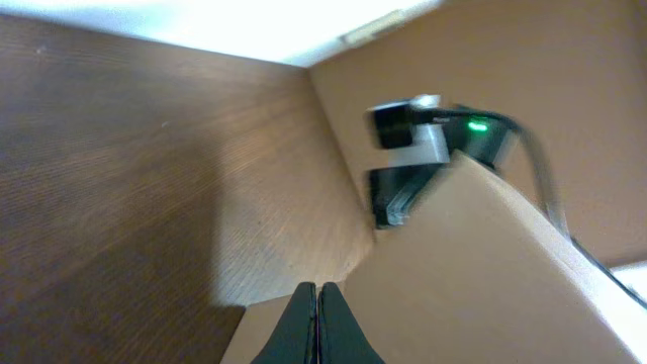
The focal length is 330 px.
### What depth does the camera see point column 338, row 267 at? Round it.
Depth: 22 in.

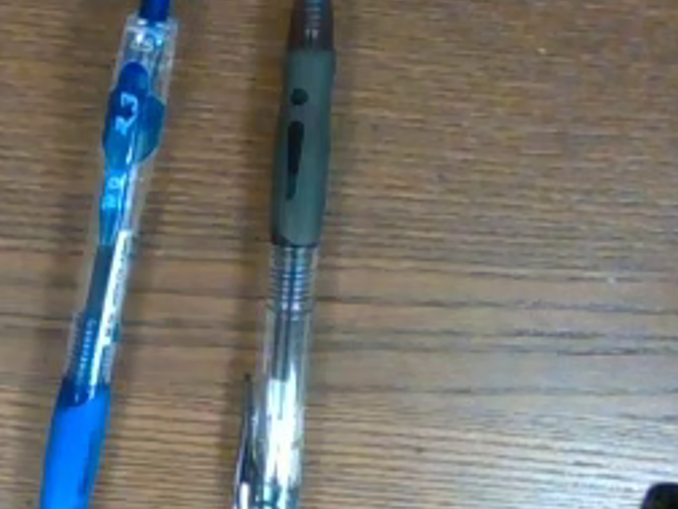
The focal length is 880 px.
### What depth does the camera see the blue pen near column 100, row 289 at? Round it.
Depth: 7 in.

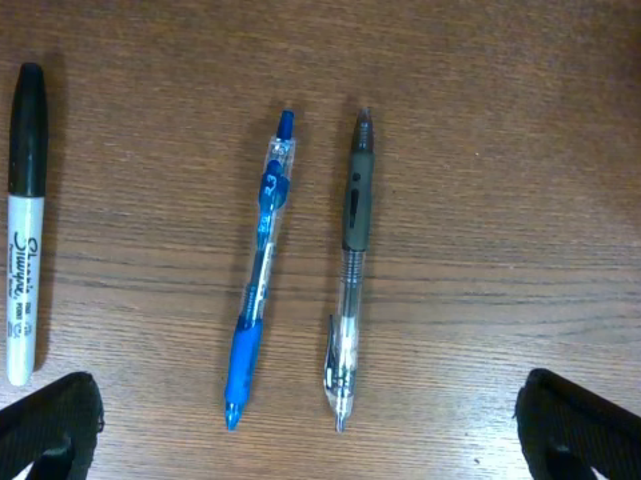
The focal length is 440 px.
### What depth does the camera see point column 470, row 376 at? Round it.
Depth: 8 in.

